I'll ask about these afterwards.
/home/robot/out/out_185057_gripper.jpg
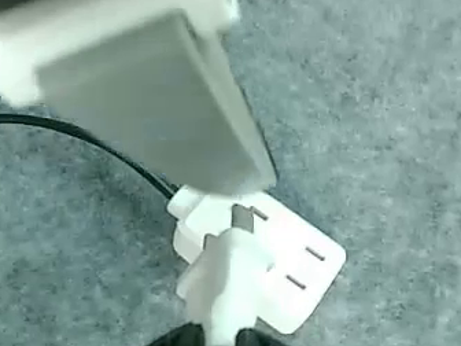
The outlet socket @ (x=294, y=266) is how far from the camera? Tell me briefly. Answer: 18.4 cm, roughly.
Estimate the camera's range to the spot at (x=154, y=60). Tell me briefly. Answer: 9.0 cm.
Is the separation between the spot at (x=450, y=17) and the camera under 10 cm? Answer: no
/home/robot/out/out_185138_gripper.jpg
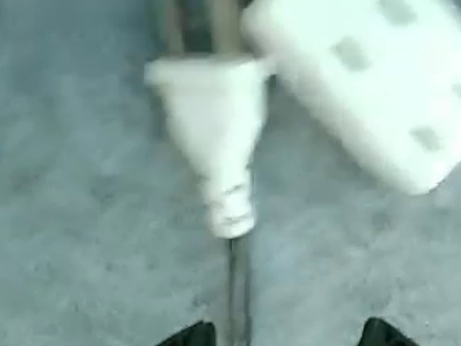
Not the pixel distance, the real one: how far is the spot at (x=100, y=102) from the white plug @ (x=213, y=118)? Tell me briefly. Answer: About 2.7 cm apart.
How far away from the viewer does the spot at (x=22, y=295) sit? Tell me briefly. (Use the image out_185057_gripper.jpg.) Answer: Depth: 19.9 cm.
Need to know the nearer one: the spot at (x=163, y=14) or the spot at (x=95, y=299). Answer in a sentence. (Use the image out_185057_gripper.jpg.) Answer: The spot at (x=163, y=14) is closer.
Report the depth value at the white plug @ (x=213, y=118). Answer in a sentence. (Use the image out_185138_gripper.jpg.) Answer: That's 13.1 cm.
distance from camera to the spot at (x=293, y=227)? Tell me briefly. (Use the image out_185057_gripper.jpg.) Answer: About 18.9 cm from the camera.
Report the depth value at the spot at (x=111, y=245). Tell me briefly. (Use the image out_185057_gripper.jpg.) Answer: Somewhere near 20.5 cm.
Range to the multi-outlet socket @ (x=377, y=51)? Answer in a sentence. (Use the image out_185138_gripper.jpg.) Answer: It's roughly 11.4 cm from the lens.
